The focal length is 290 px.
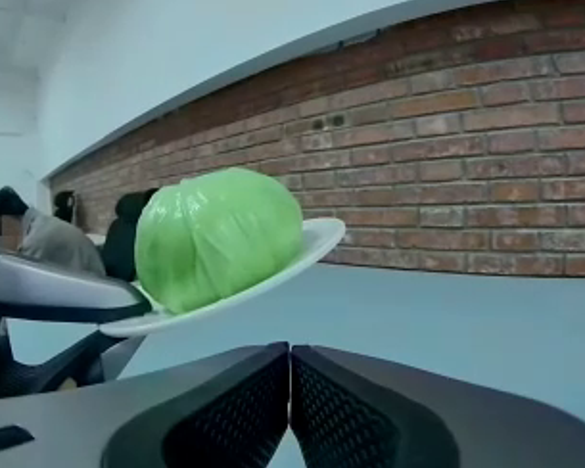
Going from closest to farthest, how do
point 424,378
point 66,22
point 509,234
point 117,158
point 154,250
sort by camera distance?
point 424,378
point 154,250
point 509,234
point 117,158
point 66,22

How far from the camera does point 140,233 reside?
15.1 centimetres

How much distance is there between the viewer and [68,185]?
268.6 cm

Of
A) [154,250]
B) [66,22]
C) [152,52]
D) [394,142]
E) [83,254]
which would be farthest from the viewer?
[66,22]

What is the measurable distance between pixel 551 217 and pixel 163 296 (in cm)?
75.8

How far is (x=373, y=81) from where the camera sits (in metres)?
0.715

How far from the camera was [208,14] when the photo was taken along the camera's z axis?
0.865 metres

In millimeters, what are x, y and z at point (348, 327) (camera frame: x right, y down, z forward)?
(98, 165, 502)

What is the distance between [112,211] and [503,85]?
2269mm

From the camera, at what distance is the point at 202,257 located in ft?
0.447

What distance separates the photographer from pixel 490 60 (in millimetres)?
533

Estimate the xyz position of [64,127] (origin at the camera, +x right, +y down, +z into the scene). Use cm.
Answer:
(-211.2, -93.0, 213.7)

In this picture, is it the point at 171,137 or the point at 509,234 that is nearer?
the point at 509,234

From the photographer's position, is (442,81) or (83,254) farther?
(83,254)

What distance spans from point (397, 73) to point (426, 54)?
91mm

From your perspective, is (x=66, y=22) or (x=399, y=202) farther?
(x=66, y=22)

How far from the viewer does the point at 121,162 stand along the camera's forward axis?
1.697 m

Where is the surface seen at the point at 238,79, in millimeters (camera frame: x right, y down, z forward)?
(-196, -555, 944)

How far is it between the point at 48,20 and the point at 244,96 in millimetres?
3138

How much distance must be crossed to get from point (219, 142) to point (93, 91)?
132.9cm

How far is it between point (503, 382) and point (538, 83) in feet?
2.060

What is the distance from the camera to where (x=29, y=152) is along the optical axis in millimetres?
3116

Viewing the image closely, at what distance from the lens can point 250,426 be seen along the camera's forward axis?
0.086 metres
